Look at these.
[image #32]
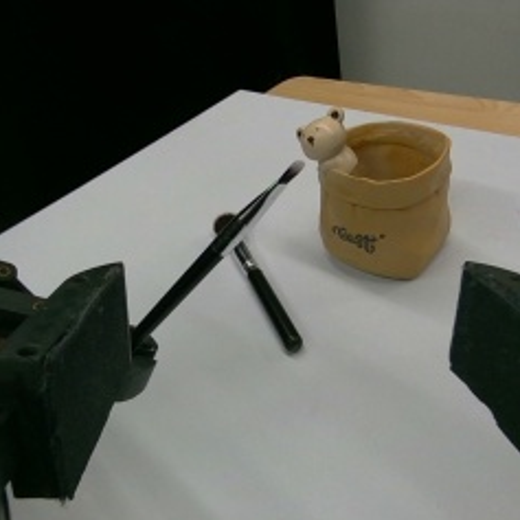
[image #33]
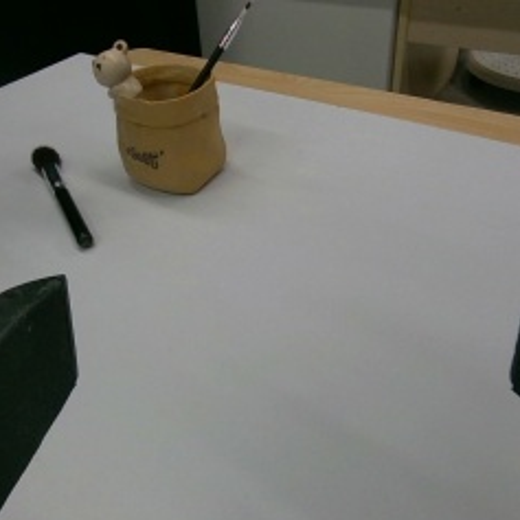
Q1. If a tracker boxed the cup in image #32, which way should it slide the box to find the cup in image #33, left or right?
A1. left

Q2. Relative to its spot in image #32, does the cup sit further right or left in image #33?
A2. left

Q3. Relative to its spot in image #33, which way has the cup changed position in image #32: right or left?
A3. right

